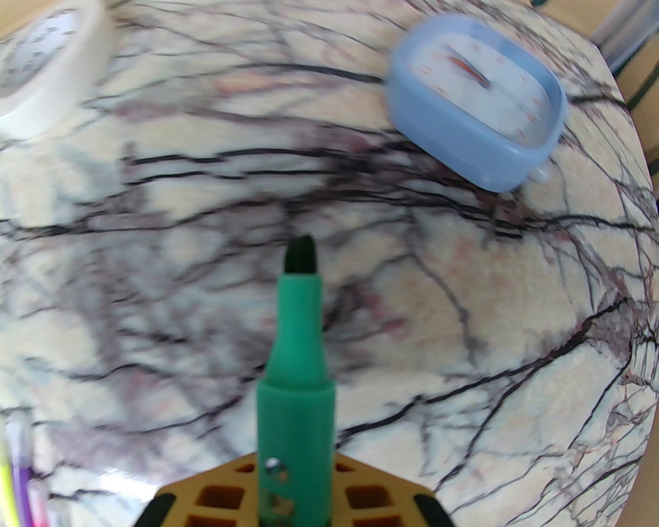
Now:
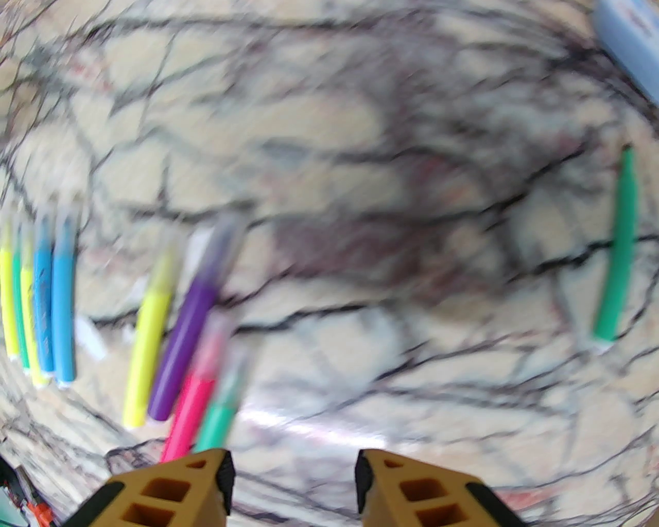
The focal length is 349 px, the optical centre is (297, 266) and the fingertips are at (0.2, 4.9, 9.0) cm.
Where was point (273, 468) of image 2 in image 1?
out of view
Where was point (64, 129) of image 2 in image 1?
out of view
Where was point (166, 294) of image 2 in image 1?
[7, 466]
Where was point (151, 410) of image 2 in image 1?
out of view
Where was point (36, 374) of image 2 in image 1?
out of view
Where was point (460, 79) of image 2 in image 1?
[161, 278]
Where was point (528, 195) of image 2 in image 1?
[242, 399]
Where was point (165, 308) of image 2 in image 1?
[9, 473]
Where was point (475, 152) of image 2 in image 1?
[176, 364]
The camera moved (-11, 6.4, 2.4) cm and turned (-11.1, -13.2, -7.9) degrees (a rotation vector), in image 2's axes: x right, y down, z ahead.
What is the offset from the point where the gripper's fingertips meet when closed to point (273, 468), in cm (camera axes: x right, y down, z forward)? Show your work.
Match in image 1: out of view, so can't triangulate
Depth ≈ 17.4 cm
Right of the camera ≈ -1.4 cm
Down from the camera ≈ 11.6 cm
From the fingertips = (right, down, depth) − fingertips = (-1.4, 11.6, 17.4) − (0.2, 4.9, 9.0) = (-1.6, 6.7, 8.4) cm
Between the fingers? no
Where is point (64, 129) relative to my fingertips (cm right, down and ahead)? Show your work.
Match in image 1: out of view, so can't triangulate
Depth ≈ 19.9 cm
Right of the camera ≈ -17.6 cm
Down from the camera ≈ -10.3 cm
From the fingertips = (right, down, depth) − fingertips = (-17.6, -10.3, 19.9) − (0.2, 4.9, 9.0) = (-17.8, -15.2, 10.9) cm
Between the fingers? no
